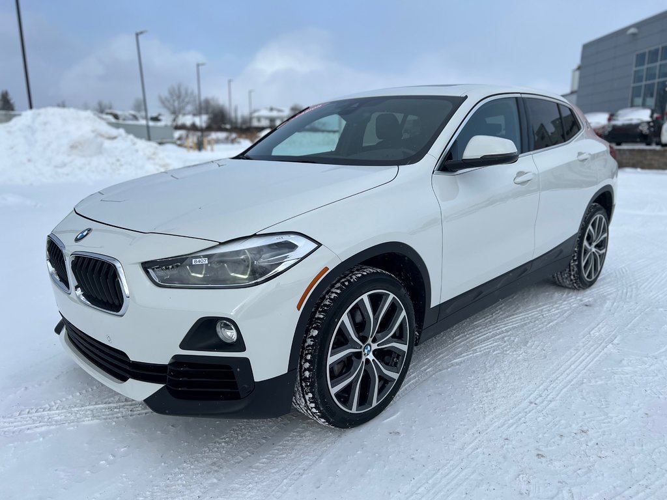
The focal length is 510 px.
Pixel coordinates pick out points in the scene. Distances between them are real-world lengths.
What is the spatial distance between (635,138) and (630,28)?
21.0m

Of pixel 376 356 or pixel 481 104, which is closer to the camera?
pixel 376 356

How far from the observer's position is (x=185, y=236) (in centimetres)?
211

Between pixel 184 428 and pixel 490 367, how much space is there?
1799 millimetres

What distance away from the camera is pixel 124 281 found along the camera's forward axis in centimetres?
207

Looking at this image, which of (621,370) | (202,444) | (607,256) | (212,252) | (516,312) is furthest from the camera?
(607,256)

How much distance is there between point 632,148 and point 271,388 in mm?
17783

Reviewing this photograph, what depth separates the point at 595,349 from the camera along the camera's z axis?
3.32 m

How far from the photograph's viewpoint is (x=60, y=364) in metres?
3.14

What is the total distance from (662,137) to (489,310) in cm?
1574

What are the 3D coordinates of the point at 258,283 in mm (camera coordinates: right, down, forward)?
(-295, 133, 2020)

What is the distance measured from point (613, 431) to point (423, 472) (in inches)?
39.6

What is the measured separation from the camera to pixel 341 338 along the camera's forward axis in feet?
7.76

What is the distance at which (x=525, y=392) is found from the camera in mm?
2826

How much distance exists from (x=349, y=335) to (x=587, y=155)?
2.88 metres

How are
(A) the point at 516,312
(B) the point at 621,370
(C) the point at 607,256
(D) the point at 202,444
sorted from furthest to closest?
(C) the point at 607,256 → (A) the point at 516,312 → (B) the point at 621,370 → (D) the point at 202,444

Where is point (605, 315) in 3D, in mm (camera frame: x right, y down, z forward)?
(2075, 499, 3895)

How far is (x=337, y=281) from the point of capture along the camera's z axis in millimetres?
2322

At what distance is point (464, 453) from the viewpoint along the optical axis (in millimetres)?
2334

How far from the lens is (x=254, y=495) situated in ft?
6.89

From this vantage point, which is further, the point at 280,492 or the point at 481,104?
the point at 481,104

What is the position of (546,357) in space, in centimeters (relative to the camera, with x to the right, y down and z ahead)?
(135, 68, 322)

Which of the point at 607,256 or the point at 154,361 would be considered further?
the point at 607,256
